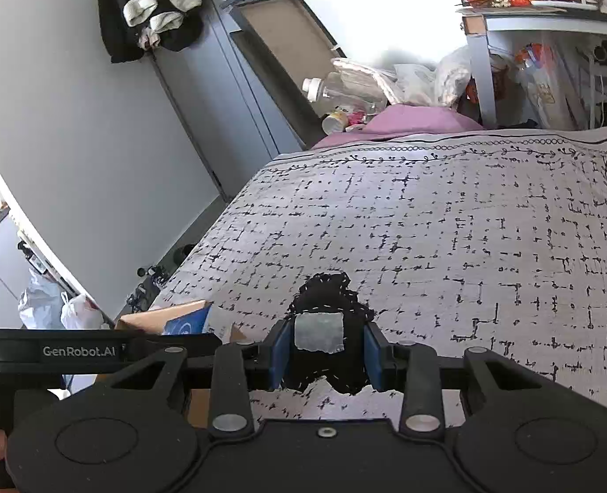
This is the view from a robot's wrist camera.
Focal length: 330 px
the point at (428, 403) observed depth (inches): 2.4
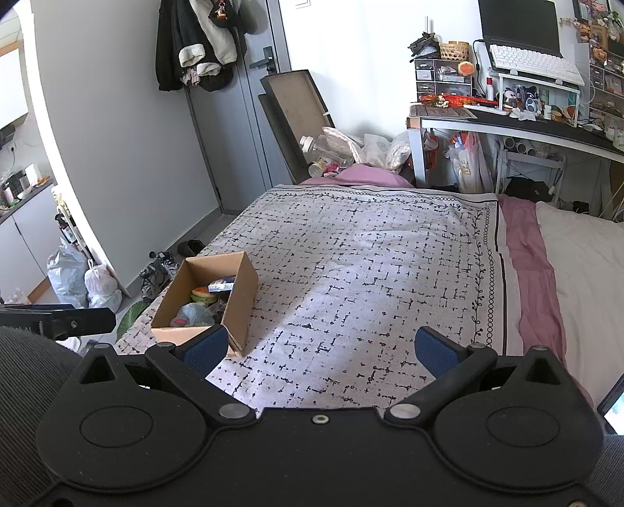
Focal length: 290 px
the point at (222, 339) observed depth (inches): 4.6
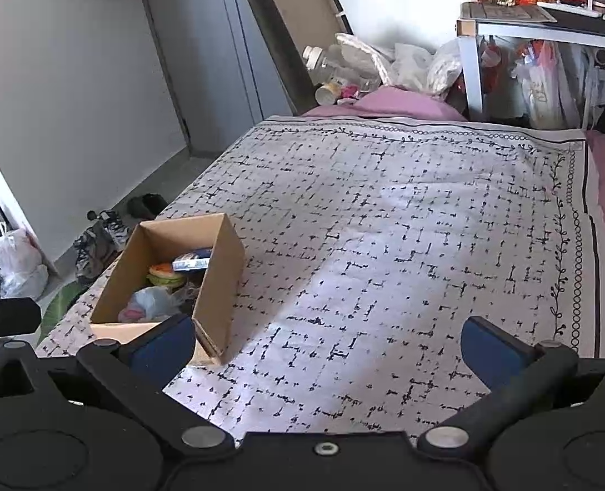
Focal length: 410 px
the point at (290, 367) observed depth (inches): 18.6
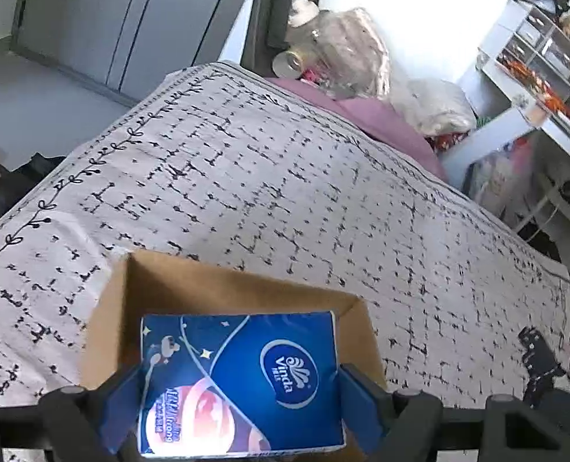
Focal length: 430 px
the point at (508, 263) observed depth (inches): 25.3
